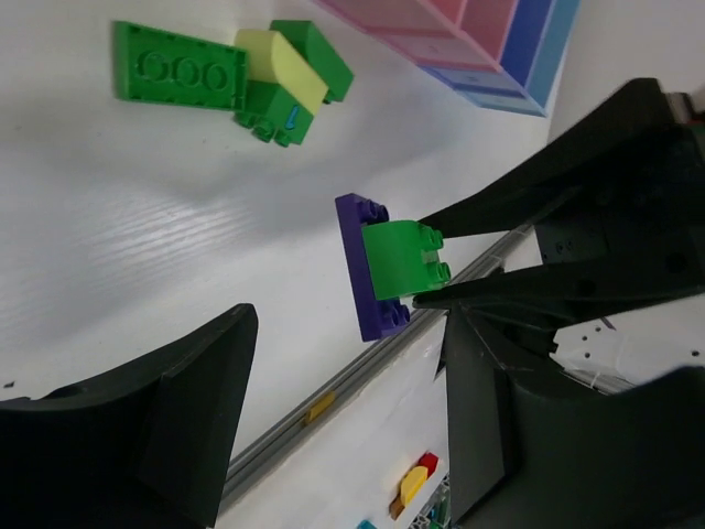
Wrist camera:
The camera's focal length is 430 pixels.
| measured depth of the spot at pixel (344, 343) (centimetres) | 42.1 |
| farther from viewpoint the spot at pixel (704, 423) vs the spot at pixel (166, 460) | spot at pixel (166, 460) |
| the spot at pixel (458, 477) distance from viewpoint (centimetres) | 10.7 |
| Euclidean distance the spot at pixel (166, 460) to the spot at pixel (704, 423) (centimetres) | 8.6 |
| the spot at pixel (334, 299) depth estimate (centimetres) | 38.3 |
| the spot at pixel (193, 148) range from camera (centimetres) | 23.1 |
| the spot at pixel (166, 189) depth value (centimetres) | 22.7 |
